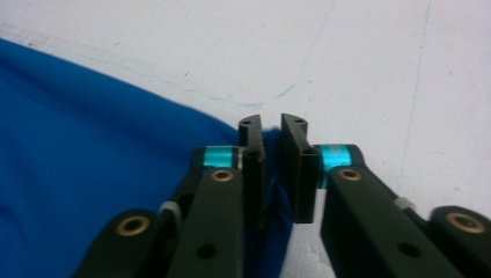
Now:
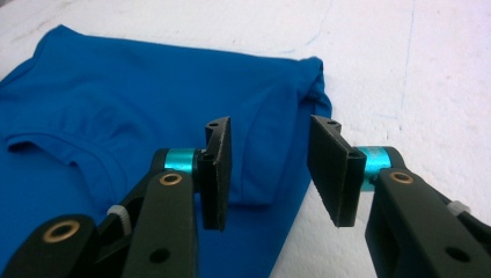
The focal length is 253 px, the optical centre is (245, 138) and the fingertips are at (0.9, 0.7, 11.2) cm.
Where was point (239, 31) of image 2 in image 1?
[196, 59]
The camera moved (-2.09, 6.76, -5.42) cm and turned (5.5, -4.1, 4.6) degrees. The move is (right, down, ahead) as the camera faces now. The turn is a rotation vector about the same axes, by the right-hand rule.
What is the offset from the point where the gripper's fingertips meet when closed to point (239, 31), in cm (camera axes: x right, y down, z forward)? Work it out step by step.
Same point in image 1: (196, 59)
Lens distortion: small
With the camera's turn undone = (196, 59) rotated by (-5.5, 4.1, -4.6) degrees = (211, 89)
Disparity in y = 89 - 31 = 58 px
Pixels from centre = 89 - 138 = -49 px
Depth = (focal length * move down - pixels from centre * move ahead) / disparity = (253 * 6.76 - (-49) * (-5.42)) / 58 = (1710.28 - 265.58) / 58 = 1444.7 / 58 = 24.9 cm
Right of the camera = (x - centre x) * depth / focal length = (239 - 245) * 24.9 / 253 = -0.6 cm
Down from the camera = (y - centre y) * depth / focal length = (31 - 138) * 24.9 / 253 = -10.5 cm
Offset = (right, down, depth) - fingertips = (-0.6, -10.5, 24.9) - (0.9, 0.7, 11.2) = (-1.5, -11.2, 13.7) cm
Would the fingertips close on that exact spot? no
